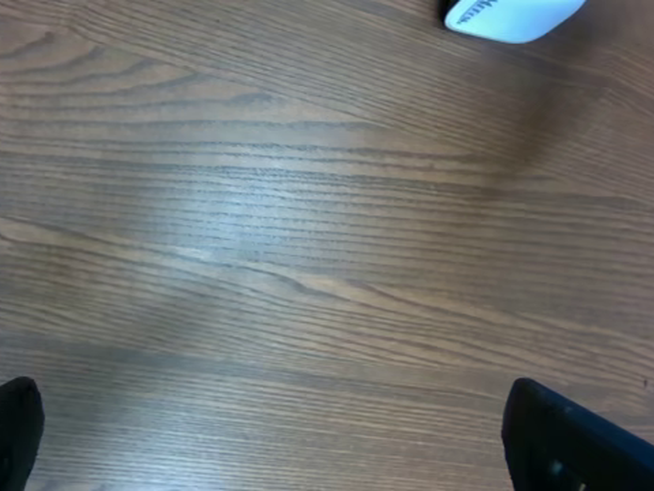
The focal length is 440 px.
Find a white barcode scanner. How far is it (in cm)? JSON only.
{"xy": [510, 21], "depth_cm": 32.8}
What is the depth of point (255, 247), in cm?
31.5
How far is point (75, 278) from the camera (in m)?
0.285
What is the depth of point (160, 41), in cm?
29.6
